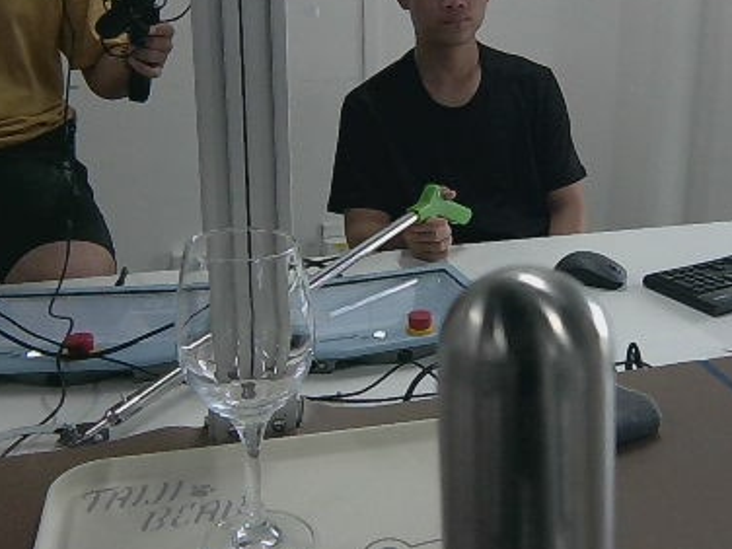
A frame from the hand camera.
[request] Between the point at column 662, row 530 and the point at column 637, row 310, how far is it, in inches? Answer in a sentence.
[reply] The actual distance between the point at column 637, row 310 and the point at column 662, row 530 is close to 25.9 in.
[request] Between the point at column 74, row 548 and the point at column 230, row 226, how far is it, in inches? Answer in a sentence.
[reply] The actual distance between the point at column 230, row 226 and the point at column 74, row 548 is close to 8.8 in.
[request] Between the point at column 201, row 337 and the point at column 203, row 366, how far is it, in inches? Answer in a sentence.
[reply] The actual distance between the point at column 203, row 366 and the point at column 201, row 337 is close to 0.6 in.
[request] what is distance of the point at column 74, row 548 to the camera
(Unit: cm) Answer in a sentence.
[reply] In this image, the depth of the point at column 74, row 548 is roughly 58.4 cm.
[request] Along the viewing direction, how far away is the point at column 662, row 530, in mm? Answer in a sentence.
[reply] From where the picture was taken, the point at column 662, row 530 is about 579 mm away.
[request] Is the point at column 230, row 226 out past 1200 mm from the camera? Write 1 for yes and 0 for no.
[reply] 0
